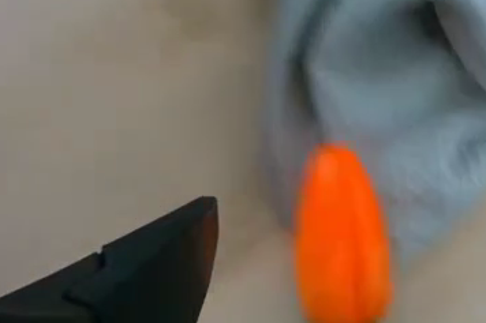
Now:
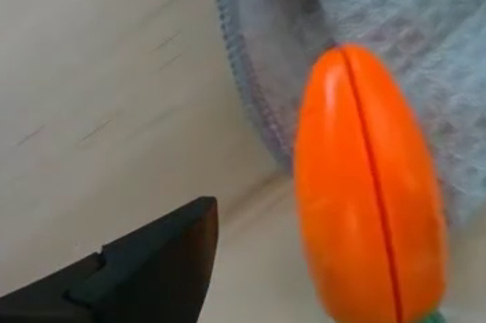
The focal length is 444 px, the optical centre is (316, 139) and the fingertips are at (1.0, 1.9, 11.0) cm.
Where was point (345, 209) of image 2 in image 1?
[330, 248]
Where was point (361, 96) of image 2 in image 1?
[344, 178]
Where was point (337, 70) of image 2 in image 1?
[330, 159]
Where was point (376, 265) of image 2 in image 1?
[348, 284]
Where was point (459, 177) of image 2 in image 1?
[400, 234]
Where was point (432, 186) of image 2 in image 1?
[384, 237]
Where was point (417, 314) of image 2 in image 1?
[371, 321]
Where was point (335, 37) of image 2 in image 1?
[327, 140]
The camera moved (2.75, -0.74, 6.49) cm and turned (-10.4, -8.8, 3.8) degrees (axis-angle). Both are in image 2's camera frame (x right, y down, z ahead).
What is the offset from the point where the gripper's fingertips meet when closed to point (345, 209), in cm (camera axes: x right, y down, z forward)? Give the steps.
Match in image 1: (330, 248)
Lens distortion: small
Corrected for the turn = (330, 248) rotated by (10.4, 8.8, -3.8) degrees = (402, 163)
Disparity in x = 402 − 345 = 57 px
Pixels from centre = 402 − 316 = 86 px
Depth = (focal length × move right − pixels from centre × move ahead) ÷ disparity = (444 × 2.75 − 86 × 6.49) ÷ 57 = (1221 − 558.14) ÷ 57 = 662.86 ÷ 57 = 11.6 cm
Right of the camera = (x − centre x) × depth ÷ focal length = (345 − 316) × 11.6 ÷ 444 = 0.8 cm
Down from the camera = (y − centre y) × depth ÷ focal length = (209 − 139) × 11.6 ÷ 444 = 1.8 cm
Offset = (right, down, depth) − fingertips = (0.8, 1.8, 11.6) − (1.0, 1.9, 11.0) = (-0.2, -0.1, 0.6) cm
Is that point where the fingertips would close? maybe
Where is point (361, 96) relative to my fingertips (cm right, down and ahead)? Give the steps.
Match in image 1: (344, 178)
Lens distortion: small
Corrected for the turn = (344, 178) rotated by (10.4, 8.8, -3.8) degrees = (414, 93)
Disparity in x = 414 − 361 = 53 px
Pixels from centre = 414 − 316 = 98 px
Depth = (focal length × move right − pixels from centre × move ahead) ÷ disparity = (444 × 2.75 − 98 × 6.49) ÷ 53 = (1221 − 636.02) ÷ 53 = 584.98 ÷ 53 = 11.0 cm
Right of the camera = (x − centre x) × depth ÷ focal length = (361 − 316) × 11.0 ÷ 444 = 1.1 cm
Down from the camera = (y − centre y) × depth ÷ focal length = (96 − 139) × 11.0 ÷ 444 = -1.1 cm
Offset = (right, down, depth) − fingertips = (1.1, -1.1, 11.0) − (1.0, 1.9, 11.0) = (0.1, -3.0, 0.0) cm
Is that point where the fingertips would close? no
